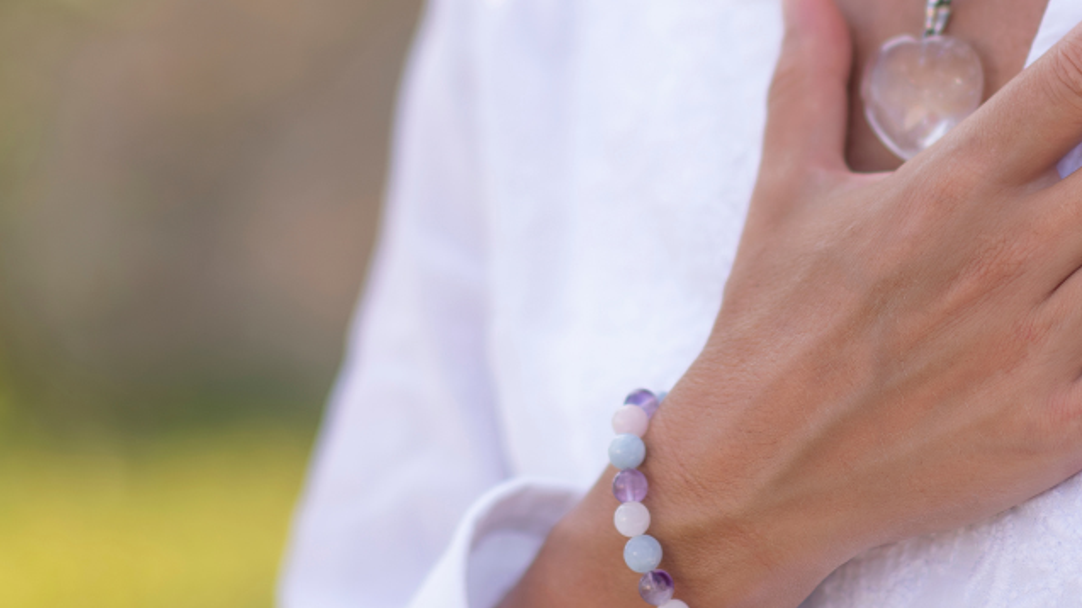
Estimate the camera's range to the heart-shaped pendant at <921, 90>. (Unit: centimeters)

38.4 cm or so.

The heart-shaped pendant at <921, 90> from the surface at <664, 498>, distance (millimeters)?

About 108 mm.

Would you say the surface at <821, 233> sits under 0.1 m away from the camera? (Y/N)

N.

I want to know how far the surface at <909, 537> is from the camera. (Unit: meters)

Its depth is about 0.352 m.

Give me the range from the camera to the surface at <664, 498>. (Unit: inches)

Estimated at 14.6 in.

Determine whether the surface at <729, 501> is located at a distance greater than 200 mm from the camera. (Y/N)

Y.

